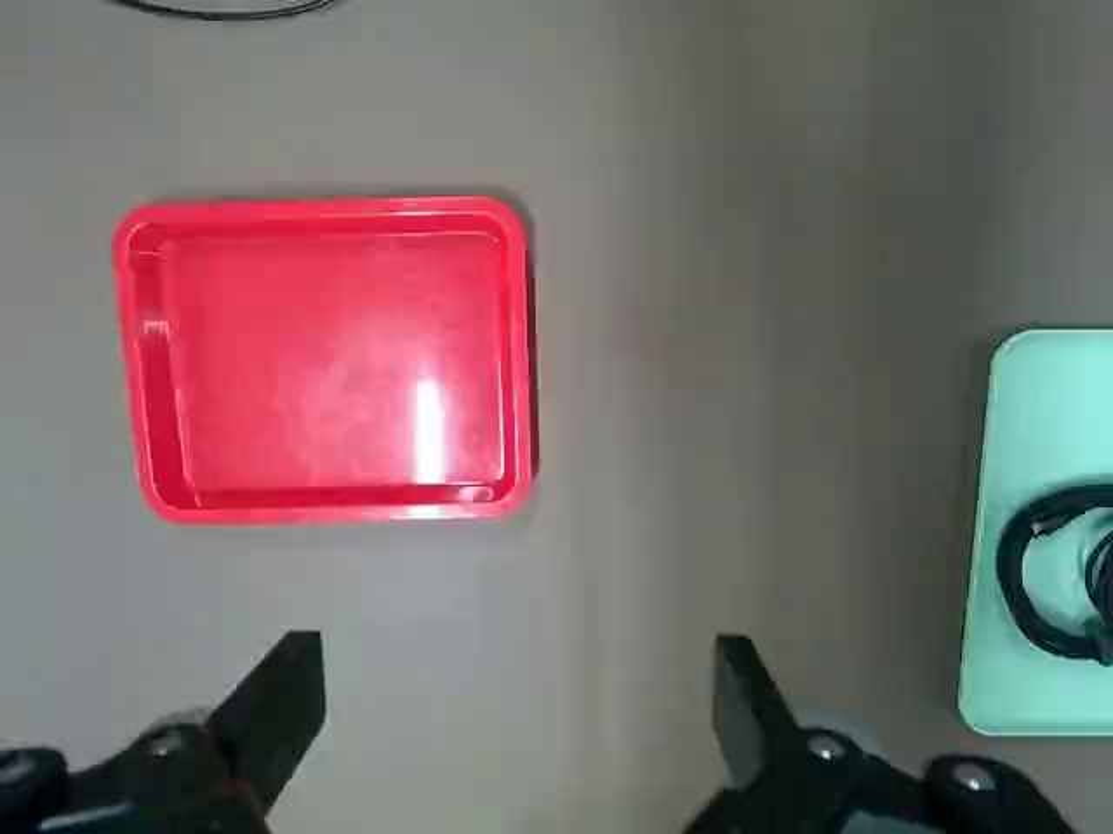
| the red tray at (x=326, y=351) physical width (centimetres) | 34.3 |
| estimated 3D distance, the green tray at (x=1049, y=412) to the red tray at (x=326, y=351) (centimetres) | 64.4 |
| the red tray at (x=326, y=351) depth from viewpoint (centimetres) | 58.9 |
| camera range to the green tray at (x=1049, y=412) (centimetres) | 59.8 |
